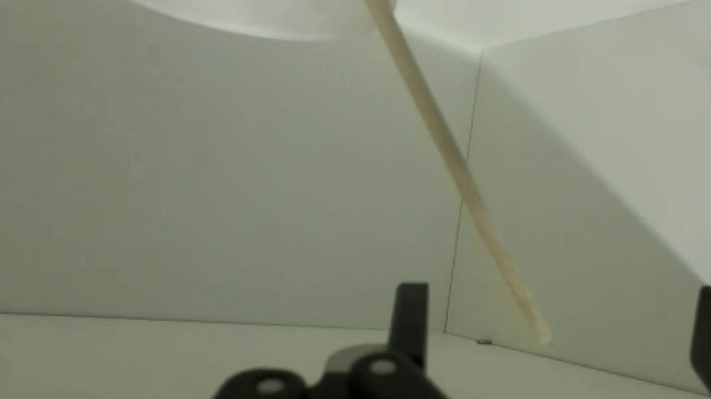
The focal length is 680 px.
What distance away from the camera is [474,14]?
48.8cm

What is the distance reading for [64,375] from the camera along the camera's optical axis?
10.03 inches

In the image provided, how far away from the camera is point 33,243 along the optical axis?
1.260 ft

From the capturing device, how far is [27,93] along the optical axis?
0.383 metres

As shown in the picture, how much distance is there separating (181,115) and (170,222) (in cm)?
6.4

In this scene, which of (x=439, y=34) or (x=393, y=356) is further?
(x=439, y=34)

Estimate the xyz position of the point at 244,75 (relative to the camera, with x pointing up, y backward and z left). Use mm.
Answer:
(77, -448, 68)

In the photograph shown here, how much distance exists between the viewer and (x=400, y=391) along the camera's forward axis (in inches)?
4.38

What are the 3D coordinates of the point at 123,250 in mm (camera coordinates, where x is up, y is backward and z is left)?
(-30, -408, 131)

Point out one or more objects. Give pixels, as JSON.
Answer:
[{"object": "thin pale stick", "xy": [458, 161]}]

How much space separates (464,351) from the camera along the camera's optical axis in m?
0.438

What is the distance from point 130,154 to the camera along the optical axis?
1.347ft

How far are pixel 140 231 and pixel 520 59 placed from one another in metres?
0.298

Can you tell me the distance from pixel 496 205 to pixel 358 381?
41.4 cm

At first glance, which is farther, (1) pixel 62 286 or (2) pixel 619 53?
(2) pixel 619 53

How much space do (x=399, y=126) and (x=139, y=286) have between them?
0.215 meters

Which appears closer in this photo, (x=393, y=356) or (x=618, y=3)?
(x=393, y=356)

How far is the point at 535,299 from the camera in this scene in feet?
1.531
